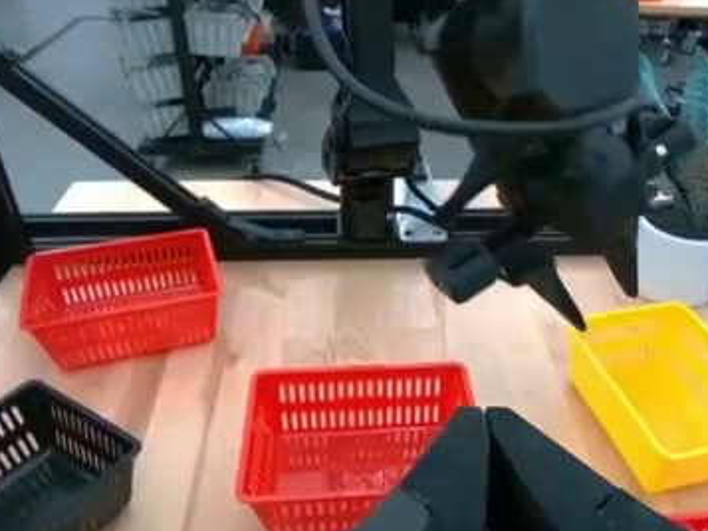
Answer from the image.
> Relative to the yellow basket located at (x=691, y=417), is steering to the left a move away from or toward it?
away from
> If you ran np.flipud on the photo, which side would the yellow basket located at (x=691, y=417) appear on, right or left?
right
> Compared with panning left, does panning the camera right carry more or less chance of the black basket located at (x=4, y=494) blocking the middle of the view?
less
